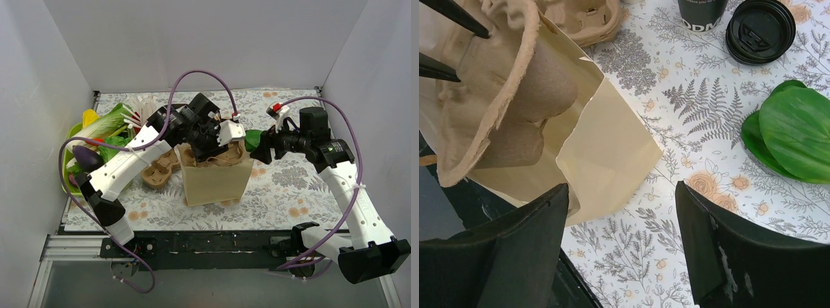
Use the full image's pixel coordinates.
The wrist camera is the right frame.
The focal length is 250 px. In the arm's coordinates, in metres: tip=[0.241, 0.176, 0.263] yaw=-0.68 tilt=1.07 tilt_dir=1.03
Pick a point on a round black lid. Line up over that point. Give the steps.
Round black lid: pixel (760, 28)
Where the gripper would land: (663, 198)
Gap right in the picture ≈ 0.149 m
Gap up in the picture ≈ 0.242 m
Picture right, in the arm's axes = (cos(yaw), sin(yaw)) = (cos(-0.68), sin(-0.68)) = (0.778, -0.629)
Picture up, in the arm's axes = (-sin(yaw), cos(yaw)) = (0.629, 0.778)
Move = gap right × picture right + gap up × picture up = 0.149 × (0.778, -0.629) + 0.242 × (0.629, 0.778) = (0.268, 0.095) m
Target = tip + move = (0.241, 0.176) + (0.268, 0.095) = (0.509, 0.271) m
Distance to move = √(0.268² + 0.095²) = 0.284 m
Lined up already (within 0.02 m)? 0.284 ≥ 0.02, so no
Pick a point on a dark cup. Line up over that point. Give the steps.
Dark cup: pixel (701, 11)
Where the gripper would land: (663, 198)
Gap right in the picture ≈ 0.067 m
Gap up in the picture ≈ 0.252 m
Picture right, in the arm's axes = (cos(yaw), sin(yaw)) = (cos(-0.68), sin(-0.68)) = (0.778, -0.629)
Picture up, in the arm's axes = (-sin(yaw), cos(yaw)) = (0.629, 0.778)
Move = gap right × picture right + gap up × picture up = 0.067 × (0.778, -0.629) + 0.252 × (0.629, 0.778) = (0.211, 0.154) m
Target = tip + move = (0.241, 0.176) + (0.211, 0.154) = (0.452, 0.330) m
Distance to move = √(0.211² + 0.154²) = 0.261 m
Lined up already (within 0.02 m)? 0.261 ≥ 0.02, so no
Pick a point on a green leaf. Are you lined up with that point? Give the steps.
Green leaf: pixel (798, 128)
Where the gripper would land: (663, 198)
Gap right in the picture ≈ 0.168 m
Gap up in the picture ≈ 0.079 m
Picture right, in the arm's axes = (cos(yaw), sin(yaw)) = (cos(-0.68), sin(-0.68)) = (0.778, -0.629)
Picture up, in the arm's axes = (-sin(yaw), cos(yaw)) = (0.629, 0.778)
Move = gap right × picture right + gap up × picture up = 0.168 × (0.778, -0.629) + 0.079 × (0.629, 0.778) = (0.180, -0.044) m
Target = tip + move = (0.241, 0.176) + (0.180, -0.044) = (0.421, 0.132) m
Distance to move = √(0.180² + (-0.044)²) = 0.185 m
Lined up (within 0.02 m)? 0.185 ≥ 0.02, so no
